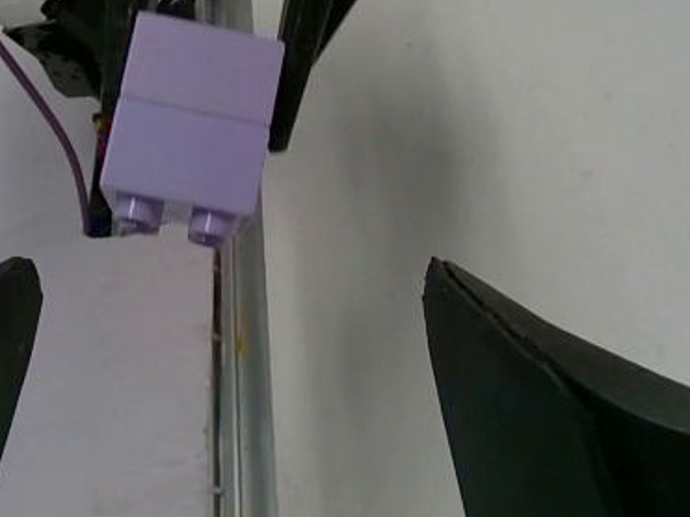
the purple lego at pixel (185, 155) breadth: 3.1 cm
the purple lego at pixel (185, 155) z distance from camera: 14.9 cm
